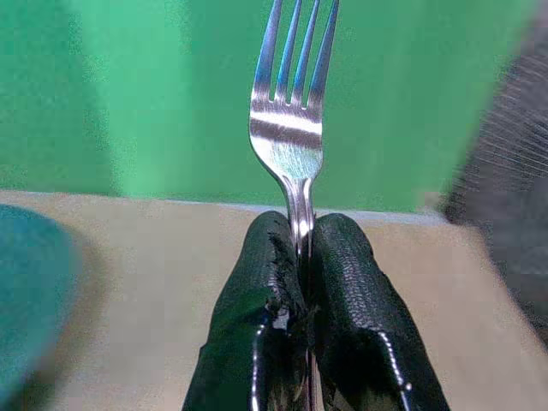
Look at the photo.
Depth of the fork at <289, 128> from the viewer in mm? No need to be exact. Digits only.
116
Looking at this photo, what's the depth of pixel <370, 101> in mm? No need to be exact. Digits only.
312
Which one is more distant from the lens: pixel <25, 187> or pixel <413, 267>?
pixel <25, 187>
